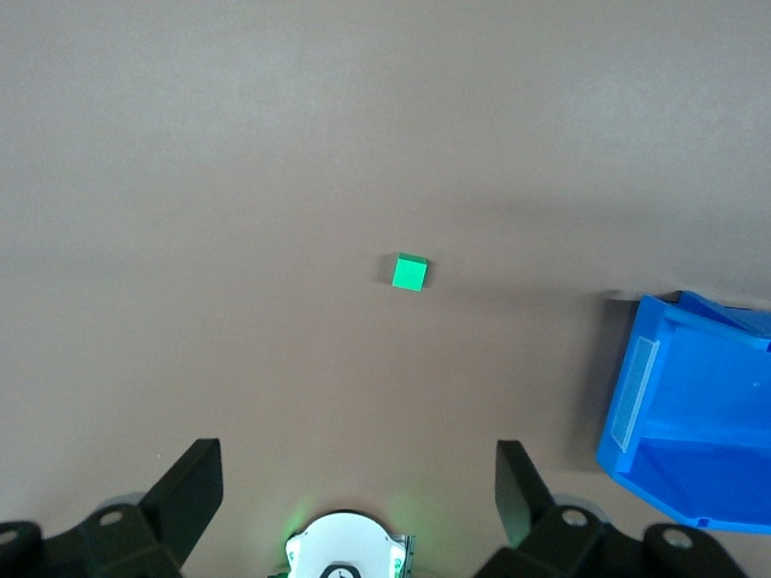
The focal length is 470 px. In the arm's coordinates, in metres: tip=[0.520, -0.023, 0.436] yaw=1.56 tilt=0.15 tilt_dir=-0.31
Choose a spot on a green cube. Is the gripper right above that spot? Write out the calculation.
Green cube: at (411, 265)
Spot straight below the gripper: (395, 266)
Offset right in the picture ≈ 0.019 m
Offset up in the picture ≈ 0.002 m
Picture right, in the arm's axes = (cos(yaw), sin(yaw)) = (cos(1.56), sin(1.56)) = (0.011, 1.000)
Picture up, in the arm's axes = (-sin(yaw), cos(yaw)) = (-1.000, 0.011)
Move = offset right · picture right + offset up · picture up = 0.019 · (0.011, 1.000) + 0.002 · (-1.000, 0.011) = (-0.002, 0.019) m
New position = tip + move = (0.520, -0.023) + (-0.002, 0.019) = (0.518, -0.004) m
Length of the move = √((-0.002)² + 0.019²) = 0.019 m
Lined up (within 0.02 m)? 0.019 < 0.02, so yes
